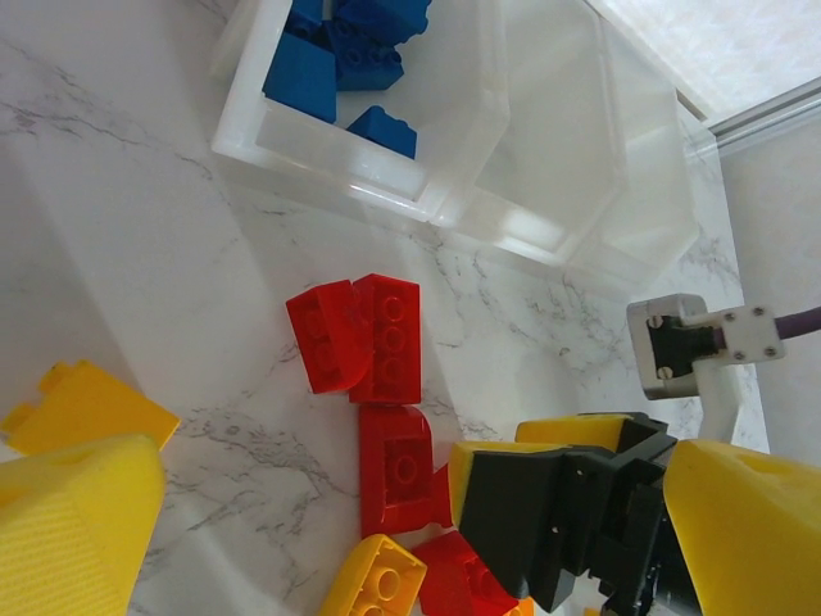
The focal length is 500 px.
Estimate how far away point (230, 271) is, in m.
0.232
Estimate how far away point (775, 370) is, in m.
0.667
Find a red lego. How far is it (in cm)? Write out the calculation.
Position in the image: (391, 381)
Edge pixels: (385, 403), (390, 279)
Apparent span = sqrt((390 - 385)**2 + (403 - 279)**2) = 124 px
Actual span ~ 6.4 cm
Depth = focal length * actual span / apparent span = 500 * 6.4 / 124 = 25.8 cm
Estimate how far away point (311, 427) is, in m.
0.240
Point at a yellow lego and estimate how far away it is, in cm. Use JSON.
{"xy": [86, 404], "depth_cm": 16.0}
